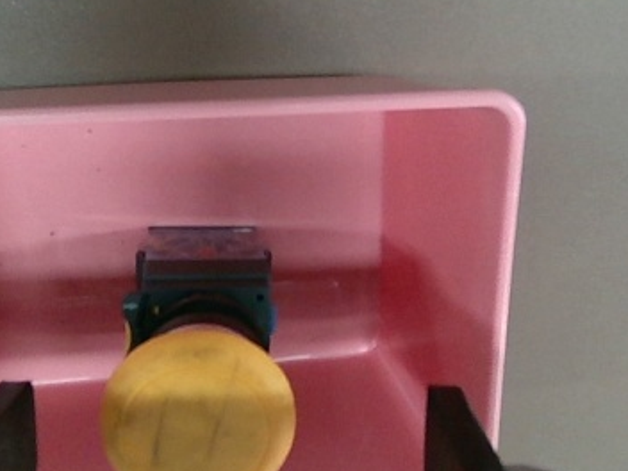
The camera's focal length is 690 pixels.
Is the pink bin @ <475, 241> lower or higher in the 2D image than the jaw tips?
higher
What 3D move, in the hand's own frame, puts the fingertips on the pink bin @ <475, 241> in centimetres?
right: 5.6, then up: 3.9, then forward: 0.3
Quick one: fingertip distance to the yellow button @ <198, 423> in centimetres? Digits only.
3.2
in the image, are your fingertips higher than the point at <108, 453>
yes
